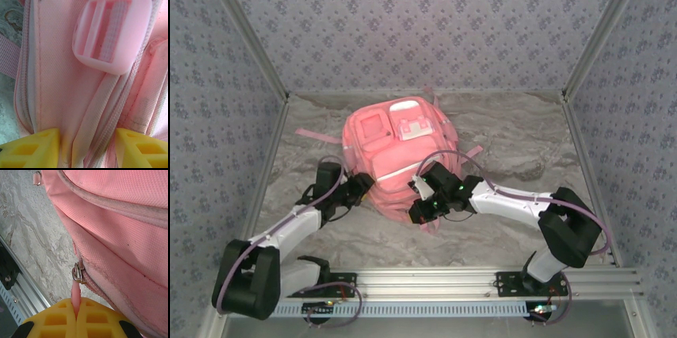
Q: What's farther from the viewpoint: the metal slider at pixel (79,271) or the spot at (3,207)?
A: the spot at (3,207)
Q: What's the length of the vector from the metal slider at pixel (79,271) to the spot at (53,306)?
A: about 1.0 inches
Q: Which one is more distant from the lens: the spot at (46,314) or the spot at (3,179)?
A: the spot at (3,179)
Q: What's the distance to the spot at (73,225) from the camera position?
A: about 3.4 inches
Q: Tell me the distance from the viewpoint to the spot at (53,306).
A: about 3.1 inches
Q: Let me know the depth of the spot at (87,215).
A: about 3.3 inches
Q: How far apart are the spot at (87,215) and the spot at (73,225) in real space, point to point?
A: about 0.4 inches
